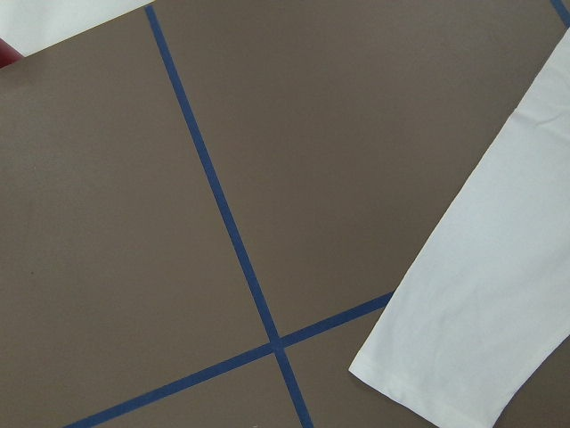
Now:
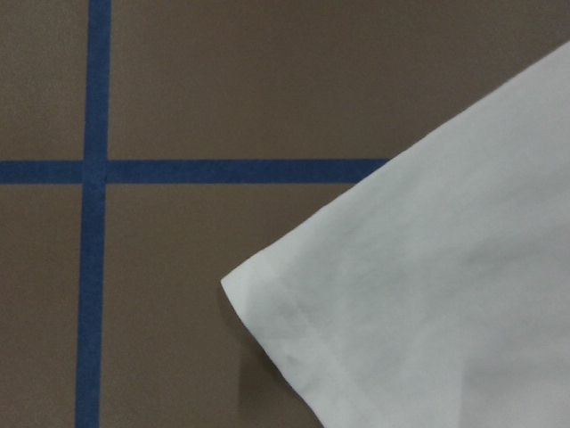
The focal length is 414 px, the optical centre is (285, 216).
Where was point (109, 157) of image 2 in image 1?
[280, 336]
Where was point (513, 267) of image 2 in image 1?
[461, 315]
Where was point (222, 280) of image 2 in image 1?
[349, 369]
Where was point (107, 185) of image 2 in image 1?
[284, 349]
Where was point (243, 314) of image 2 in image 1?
[363, 379]
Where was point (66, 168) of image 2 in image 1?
[263, 348]
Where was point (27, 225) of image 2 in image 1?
[257, 379]
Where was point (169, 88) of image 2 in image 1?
[292, 297]
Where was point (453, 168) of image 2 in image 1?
[420, 284]
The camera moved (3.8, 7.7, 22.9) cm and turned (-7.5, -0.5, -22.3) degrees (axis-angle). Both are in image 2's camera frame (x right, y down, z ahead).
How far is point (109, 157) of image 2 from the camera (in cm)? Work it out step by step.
Same point in image 1: (280, 336)
Lens distortion: small
With the camera's turn undone = (280, 336) rotated by (7.5, 0.5, 22.3) degrees = (250, 271)
Disparity in x = 250 − 109 = 141 px
Pixels from centre = 250 − 285 = -35 px
Depth = (focal length × move right − pixels from centre × move ahead) / disparity = (414 × 3.8 − (-35) × 22.9) / 141 = (1573.2 − (-801.5)) / 141 = 2374.7 / 141 = 16.8 cm
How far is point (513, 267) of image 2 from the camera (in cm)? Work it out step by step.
Same point in image 1: (461, 315)
Lens distortion: small
With the camera's turn undone = (461, 315) rotated by (7.5, 0.5, 22.3) degrees = (420, 318)
Disparity in x = 420 − 513 = -93 px
Pixels from centre = 420 − 285 = 135 px
Depth = (focal length × move right − pixels from centre × move ahead) / disparity = (414 × 3.8 − 135 × 22.9) / (-93) = (1573.2 − 3091.5) / (-93) = -1518.3 / (-93) = 16.3 cm
